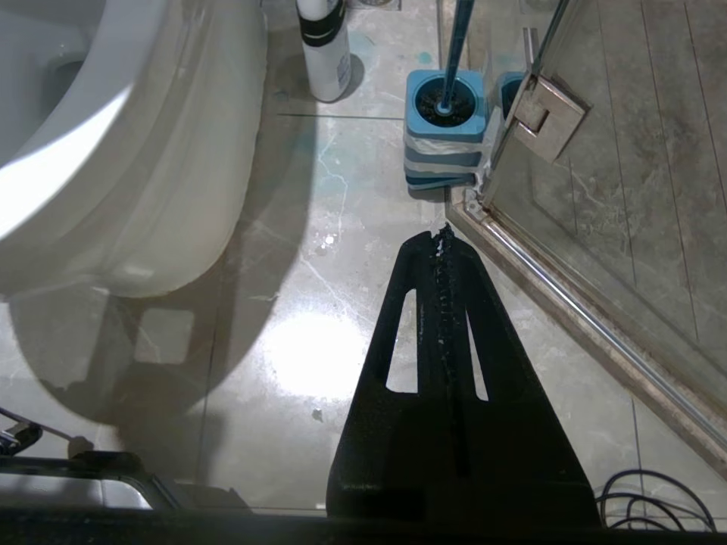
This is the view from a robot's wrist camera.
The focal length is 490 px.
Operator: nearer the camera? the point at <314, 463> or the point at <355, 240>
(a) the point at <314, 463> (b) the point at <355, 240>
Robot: (a)
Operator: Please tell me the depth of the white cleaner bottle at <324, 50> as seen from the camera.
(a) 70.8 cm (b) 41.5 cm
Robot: (a)
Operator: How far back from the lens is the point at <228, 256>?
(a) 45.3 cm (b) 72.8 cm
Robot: (b)
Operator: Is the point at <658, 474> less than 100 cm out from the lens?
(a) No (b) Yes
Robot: (b)
